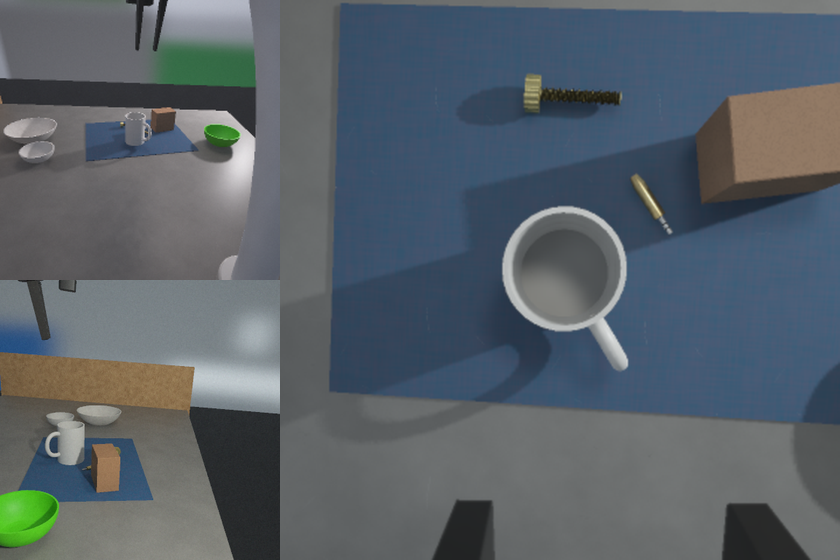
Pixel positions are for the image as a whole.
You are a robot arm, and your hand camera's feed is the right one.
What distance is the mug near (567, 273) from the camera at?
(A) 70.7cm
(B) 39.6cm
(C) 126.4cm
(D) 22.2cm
B
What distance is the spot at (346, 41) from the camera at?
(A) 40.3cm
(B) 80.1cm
A
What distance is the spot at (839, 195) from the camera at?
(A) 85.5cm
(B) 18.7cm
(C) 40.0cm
C
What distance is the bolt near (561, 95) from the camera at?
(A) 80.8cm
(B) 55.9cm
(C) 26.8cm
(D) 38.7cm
D
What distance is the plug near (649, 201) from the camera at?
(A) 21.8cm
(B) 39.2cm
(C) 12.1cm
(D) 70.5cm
B
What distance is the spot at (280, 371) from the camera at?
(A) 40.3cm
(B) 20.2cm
A
